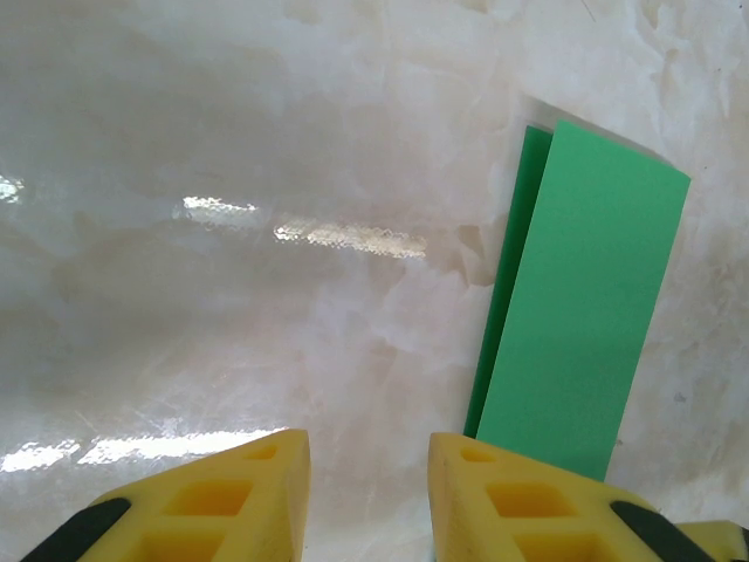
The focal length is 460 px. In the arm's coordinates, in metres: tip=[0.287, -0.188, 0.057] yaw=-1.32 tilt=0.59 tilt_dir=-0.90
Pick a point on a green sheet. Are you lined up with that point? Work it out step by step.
Green sheet: pixel (604, 223)
Spot straight below the gripper: (289, 375)
Offset right in the picture ~ 0.127 m
Offset up in the picture ~ 0.038 m
Picture right, in the arm's axes = (cos(yaw), sin(yaw)) = (cos(-1.32), sin(-1.32)) = (0.248, -0.969)
Picture up, in the arm's axes = (-sin(yaw), cos(yaw)) = (0.969, 0.248)
Move = offset right * picture right + offset up * picture up = 0.127 * (0.248, -0.969) + 0.038 * (0.969, 0.248) = (0.068, -0.114) m
Goal = tip + move = (0.287, -0.188) + (0.068, -0.114) = (0.355, -0.302) m
Distance to move = sqrt(0.068**2 + (-0.114)**2) = 0.133 m
Lined up (within 0.02 m)? 0.133 >= 0.02, so no
